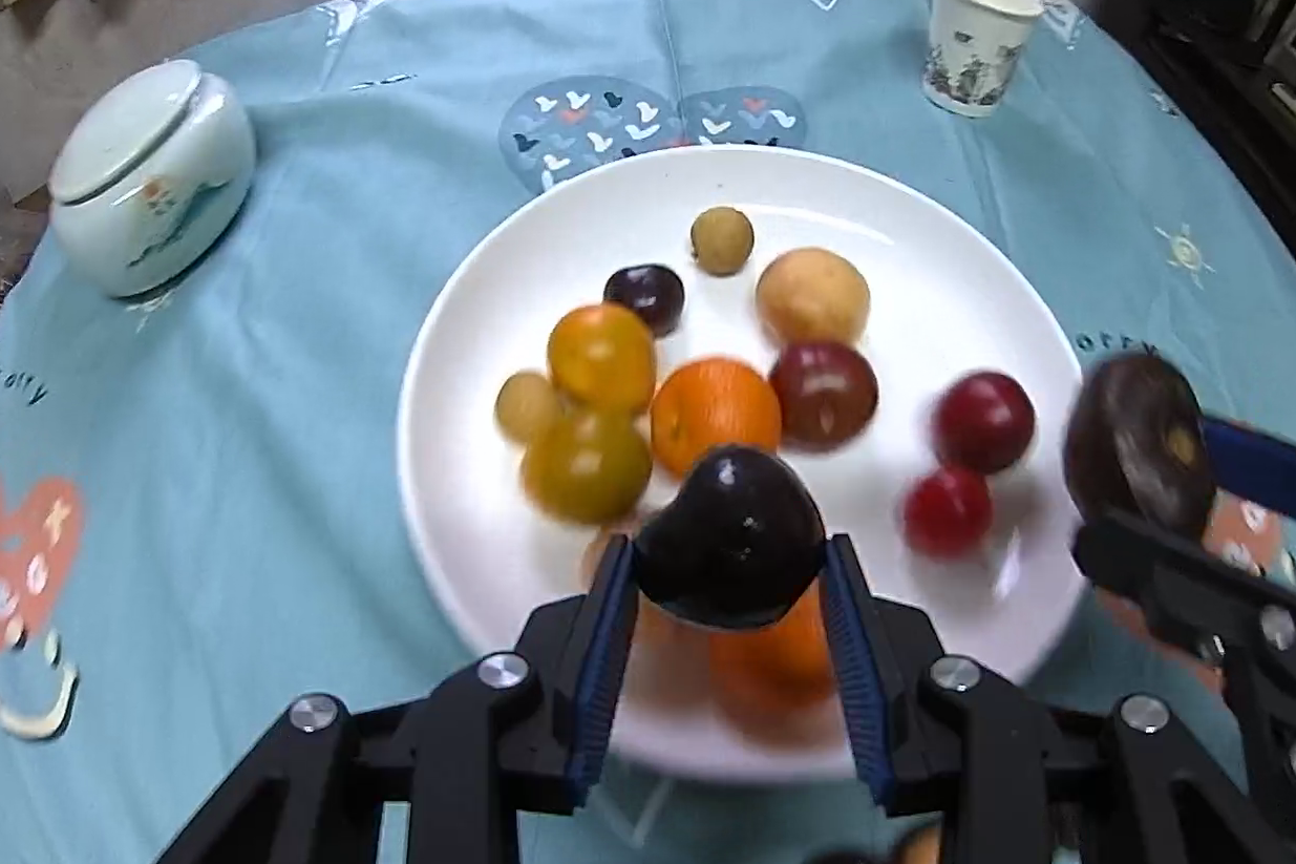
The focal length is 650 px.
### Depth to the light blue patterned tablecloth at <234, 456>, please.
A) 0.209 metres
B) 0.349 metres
A

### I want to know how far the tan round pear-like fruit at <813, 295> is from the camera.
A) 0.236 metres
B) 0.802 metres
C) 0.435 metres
A

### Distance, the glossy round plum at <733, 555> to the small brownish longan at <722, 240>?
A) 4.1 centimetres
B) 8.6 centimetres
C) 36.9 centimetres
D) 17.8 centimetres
D

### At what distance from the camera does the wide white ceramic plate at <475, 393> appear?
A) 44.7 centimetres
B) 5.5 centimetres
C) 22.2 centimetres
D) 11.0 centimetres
C

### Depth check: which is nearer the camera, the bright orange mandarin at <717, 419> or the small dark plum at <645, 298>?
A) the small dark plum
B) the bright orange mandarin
B

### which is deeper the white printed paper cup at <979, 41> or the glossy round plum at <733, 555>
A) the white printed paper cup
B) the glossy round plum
A

